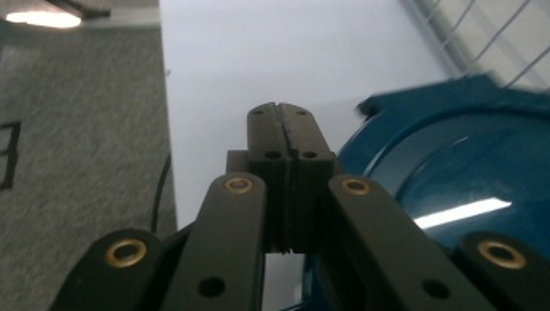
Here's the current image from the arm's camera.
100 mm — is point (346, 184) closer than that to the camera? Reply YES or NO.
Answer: YES
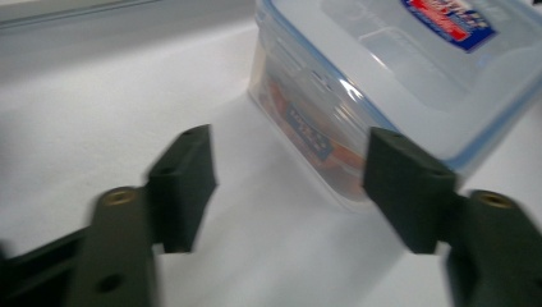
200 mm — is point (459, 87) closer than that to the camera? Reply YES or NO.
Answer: YES
